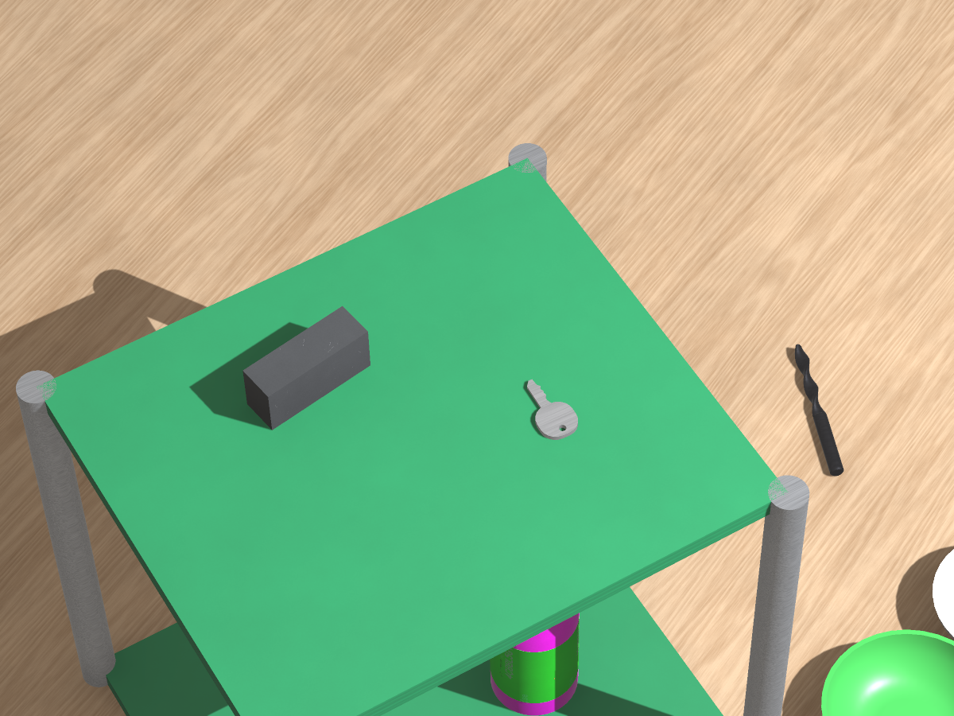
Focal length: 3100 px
Between the spot at pixel 869,166 and the spot at pixel 114,394, the nearer to the camera turns out to be the spot at pixel 114,394.
In this image, the depth of the block at 307,367 is roughly 1.63 metres.
distance from the key at 552,415 to the block at 307,367 is roughly 0.13 metres
Of the spot at pixel 286,66 and the key at 552,415, the one nearer the lens is the key at 552,415.
